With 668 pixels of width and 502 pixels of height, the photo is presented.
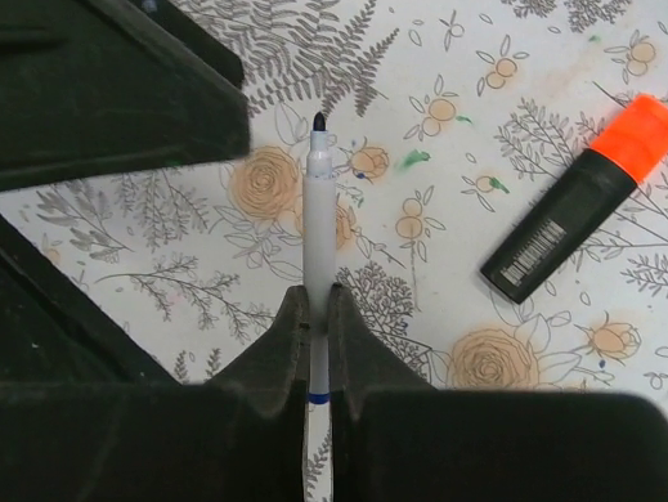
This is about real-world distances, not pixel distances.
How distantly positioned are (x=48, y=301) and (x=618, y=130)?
315 millimetres

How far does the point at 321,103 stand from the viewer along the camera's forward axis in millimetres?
264

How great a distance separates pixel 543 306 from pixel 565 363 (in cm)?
2.7

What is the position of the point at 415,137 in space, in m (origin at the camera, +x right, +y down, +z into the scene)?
(0.041, -0.057, 0.252)

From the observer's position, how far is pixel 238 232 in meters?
0.269

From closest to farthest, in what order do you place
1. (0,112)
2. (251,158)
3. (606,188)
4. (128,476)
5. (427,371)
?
(128,476) < (0,112) < (606,188) < (427,371) < (251,158)

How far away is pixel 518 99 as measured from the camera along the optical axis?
0.795 feet

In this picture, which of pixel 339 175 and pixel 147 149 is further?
pixel 339 175

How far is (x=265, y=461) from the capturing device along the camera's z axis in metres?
0.050

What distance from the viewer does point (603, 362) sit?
0.228 meters

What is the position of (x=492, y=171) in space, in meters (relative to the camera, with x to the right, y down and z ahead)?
(0.076, -0.038, 0.243)

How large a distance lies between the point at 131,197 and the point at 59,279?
67 mm

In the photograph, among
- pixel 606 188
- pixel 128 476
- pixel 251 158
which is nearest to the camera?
pixel 128 476

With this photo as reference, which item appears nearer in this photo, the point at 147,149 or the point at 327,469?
the point at 147,149

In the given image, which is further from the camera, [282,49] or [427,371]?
[282,49]

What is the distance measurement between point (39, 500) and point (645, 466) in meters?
0.038

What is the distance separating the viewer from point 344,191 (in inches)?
10.17

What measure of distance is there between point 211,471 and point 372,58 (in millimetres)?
255

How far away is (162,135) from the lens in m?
0.090

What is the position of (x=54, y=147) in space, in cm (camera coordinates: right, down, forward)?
(-4.9, -1.8, 8.6)

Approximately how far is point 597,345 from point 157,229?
9.03 inches

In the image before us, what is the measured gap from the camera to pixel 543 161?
23.8 centimetres

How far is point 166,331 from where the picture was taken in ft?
0.903
